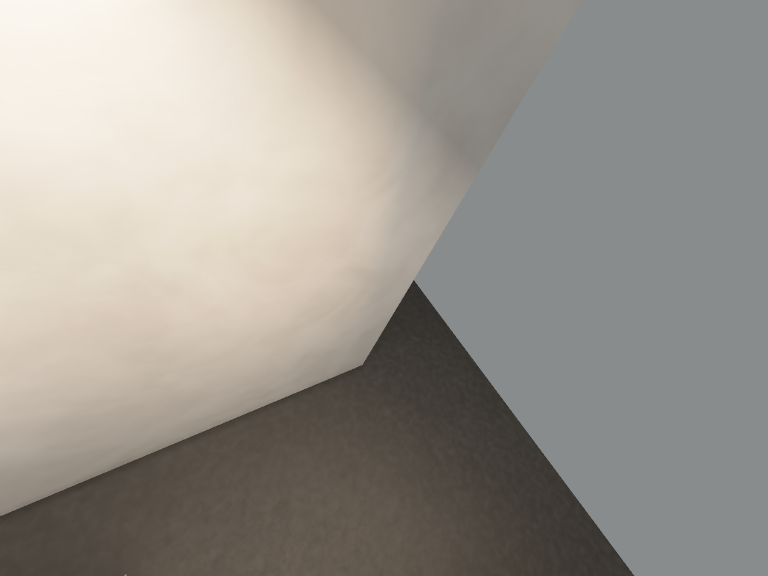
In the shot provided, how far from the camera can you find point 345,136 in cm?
81.0

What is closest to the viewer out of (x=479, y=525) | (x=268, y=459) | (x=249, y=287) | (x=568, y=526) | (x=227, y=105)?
(x=227, y=105)

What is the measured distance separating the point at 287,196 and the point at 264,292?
0.39m

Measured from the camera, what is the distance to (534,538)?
6.421 feet

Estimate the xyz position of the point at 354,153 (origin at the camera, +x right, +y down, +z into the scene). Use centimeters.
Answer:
(-7.7, -35.2, 86.4)

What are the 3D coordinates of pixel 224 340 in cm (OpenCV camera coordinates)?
(-58.3, 19.2, 120.7)

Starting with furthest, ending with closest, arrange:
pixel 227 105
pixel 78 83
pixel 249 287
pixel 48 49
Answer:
pixel 249 287
pixel 227 105
pixel 78 83
pixel 48 49

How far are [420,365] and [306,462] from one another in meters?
1.04

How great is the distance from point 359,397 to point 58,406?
1461 millimetres

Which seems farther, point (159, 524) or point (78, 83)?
point (159, 524)

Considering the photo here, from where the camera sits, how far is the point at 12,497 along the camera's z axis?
1270 mm

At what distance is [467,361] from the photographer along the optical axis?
8.715ft

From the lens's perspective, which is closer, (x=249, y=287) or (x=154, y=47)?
(x=154, y=47)

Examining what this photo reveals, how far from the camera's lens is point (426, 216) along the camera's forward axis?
4.198ft

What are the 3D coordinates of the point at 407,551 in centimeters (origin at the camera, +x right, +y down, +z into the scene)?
(12.1, 136.2, 170.7)

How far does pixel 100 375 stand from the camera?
100.6 cm

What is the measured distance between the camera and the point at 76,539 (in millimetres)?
1356

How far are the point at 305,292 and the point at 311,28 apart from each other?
826mm

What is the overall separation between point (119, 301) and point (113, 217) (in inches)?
10.62

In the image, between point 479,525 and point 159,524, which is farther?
point 479,525

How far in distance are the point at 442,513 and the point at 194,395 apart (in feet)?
4.87

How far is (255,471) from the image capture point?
1710mm

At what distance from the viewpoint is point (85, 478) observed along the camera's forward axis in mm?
1461
